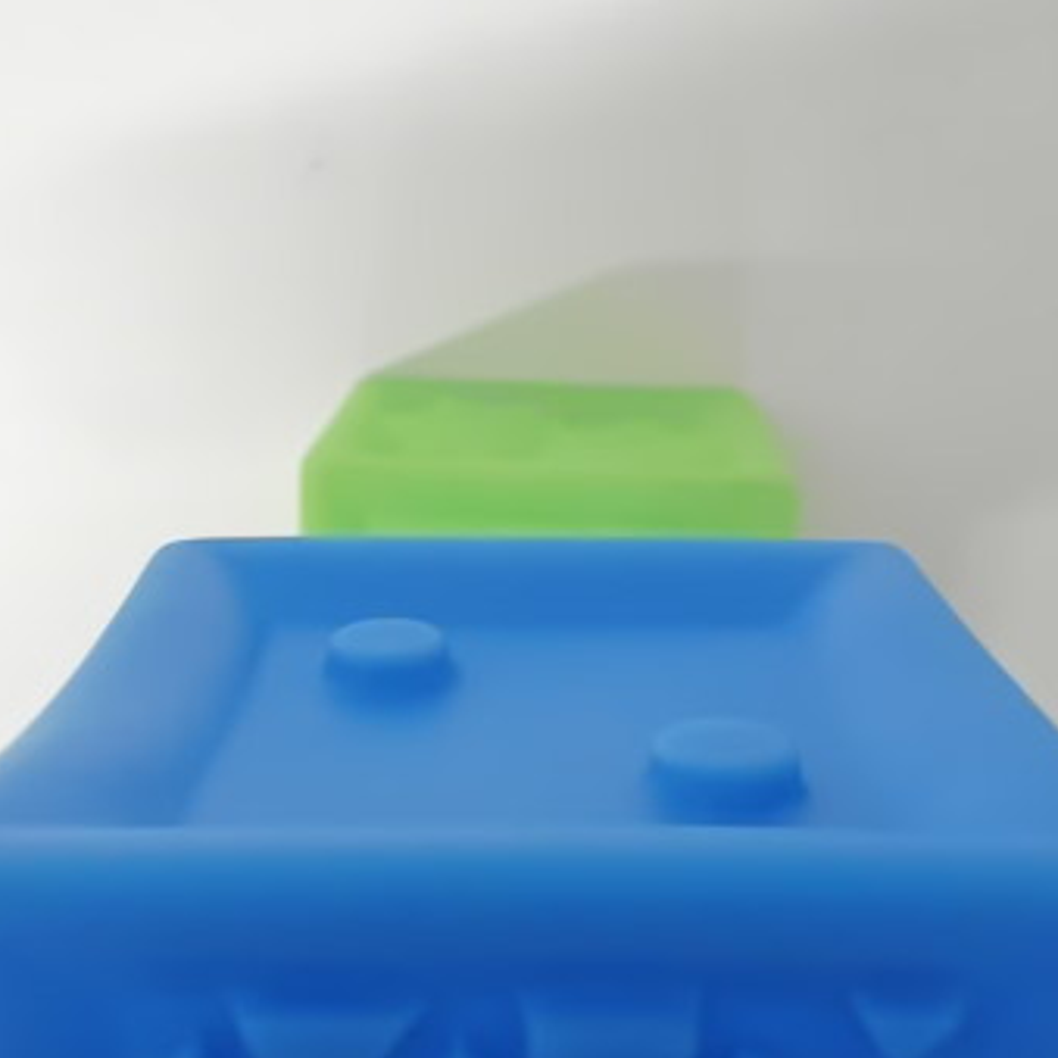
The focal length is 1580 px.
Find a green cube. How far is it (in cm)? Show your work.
Pixel: (419, 457)
Edge pixels: (310, 454), (785, 462)
Size in pixels = √((785 - 310)² + (462 - 454)²) = 475 px
Real size ≈ 5.3 cm
Distance from the camera = focal length × real size / size in pixels = 1580 × 5.3 / 475 = 17.6 cm
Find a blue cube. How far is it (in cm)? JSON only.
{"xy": [466, 925], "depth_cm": 6.9}
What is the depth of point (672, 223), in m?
0.213
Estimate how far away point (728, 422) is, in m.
0.201
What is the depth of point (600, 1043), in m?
0.071
